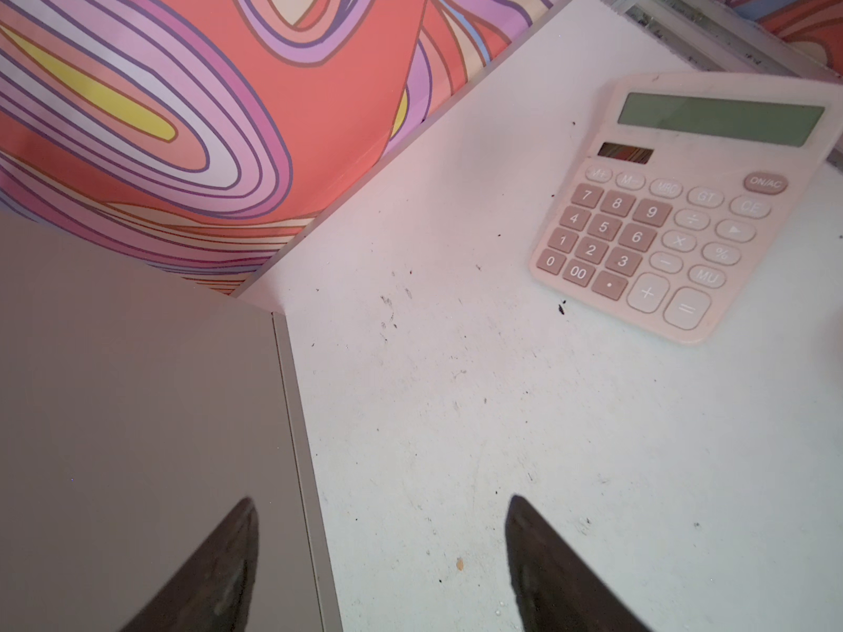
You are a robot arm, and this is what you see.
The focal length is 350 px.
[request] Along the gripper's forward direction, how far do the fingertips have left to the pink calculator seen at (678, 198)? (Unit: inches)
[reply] 6.9
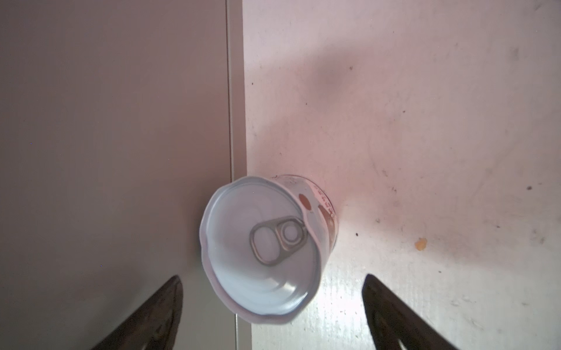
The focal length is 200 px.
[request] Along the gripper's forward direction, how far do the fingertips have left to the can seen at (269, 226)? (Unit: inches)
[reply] 0.7
